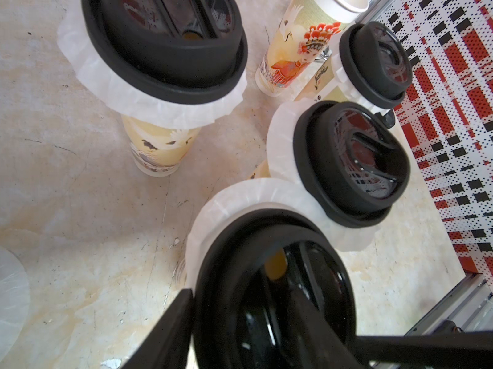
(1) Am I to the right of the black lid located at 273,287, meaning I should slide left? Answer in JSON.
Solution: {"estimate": false}
